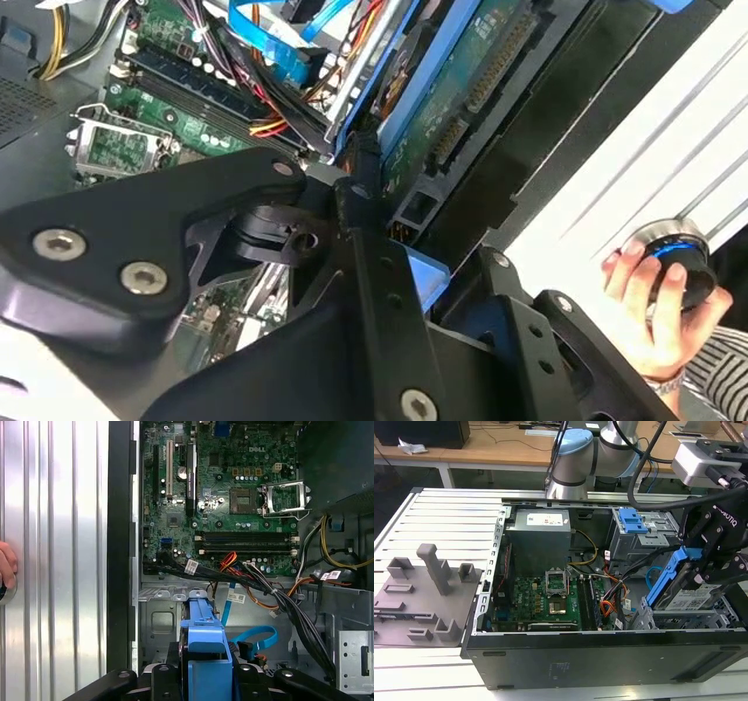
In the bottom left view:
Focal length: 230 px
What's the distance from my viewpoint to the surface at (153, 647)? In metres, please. The depth is 0.373 m.
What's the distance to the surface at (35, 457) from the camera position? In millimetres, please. It's roughly 380 mm from the lens.
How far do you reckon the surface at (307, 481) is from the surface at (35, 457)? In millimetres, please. Close to 438 mm.
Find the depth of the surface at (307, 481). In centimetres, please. It's 35.0 cm away.
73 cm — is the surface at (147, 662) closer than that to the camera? yes
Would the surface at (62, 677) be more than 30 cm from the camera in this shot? yes
